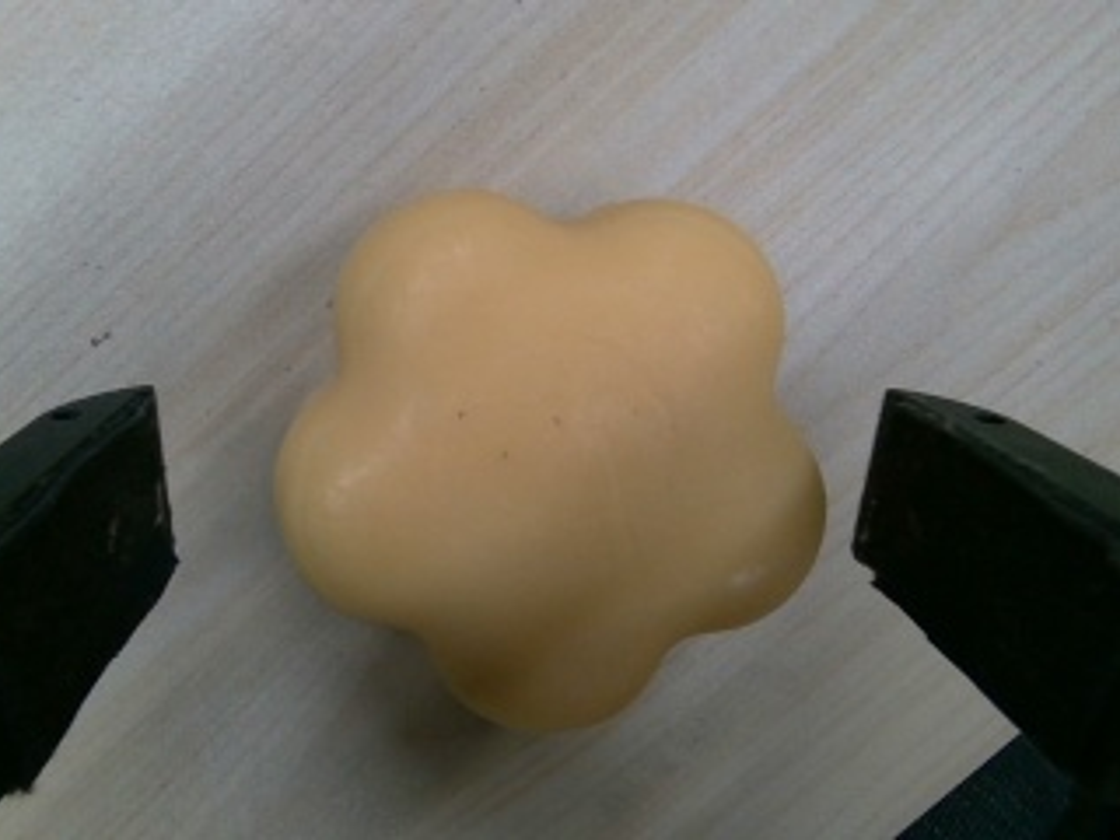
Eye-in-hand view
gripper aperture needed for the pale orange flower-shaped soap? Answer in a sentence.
A gripper closing on the pale orange flower-shaped soap needs an opening of about 0.057 metres.
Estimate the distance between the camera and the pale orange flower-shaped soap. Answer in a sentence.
The z-distance from the camera to the pale orange flower-shaped soap is 0.079 metres.
